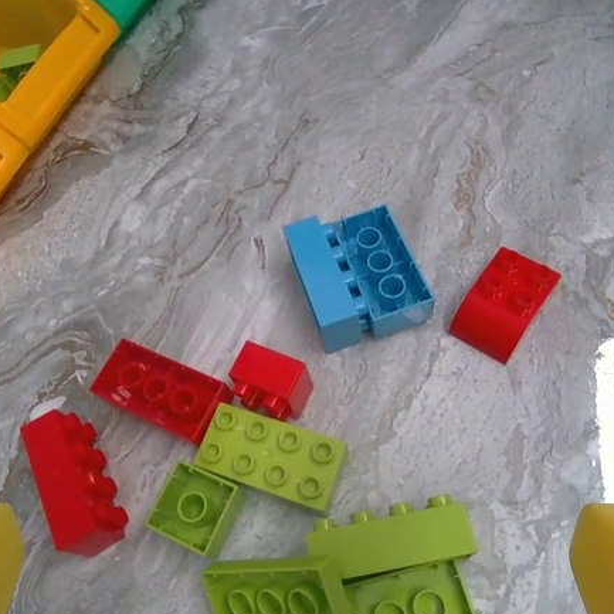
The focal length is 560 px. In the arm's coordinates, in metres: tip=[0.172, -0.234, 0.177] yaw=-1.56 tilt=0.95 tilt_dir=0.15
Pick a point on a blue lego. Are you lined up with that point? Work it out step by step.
Blue lego: at (362, 278)
Going straight down, the gripper lands at: (369, 589)
Offset right in the image: about 0.007 m
Offset up in the image: about 0.145 m
Image right, in the arm's axes = (cos(yaw), sin(yaw)) = (cos(-1.56), sin(-1.56)) = (0.011, -1.000)
Image up, in the arm's axes = (-sin(yaw), cos(yaw)) = (1.000, 0.011)
Move = offset right * image right + offset up * image up = 0.007 * (0.011, -1.000) + 0.145 * (1.000, 0.011) = (0.145, -0.005) m
Goal = tip + move = (0.172, -0.234) + (0.145, -0.005) = (0.317, -0.239) m
Length of the move = sqrt(0.145^2 + (-0.005)^2) = 0.145 m
Lined up (within 0.02 m)? 0.145 >= 0.02, so no
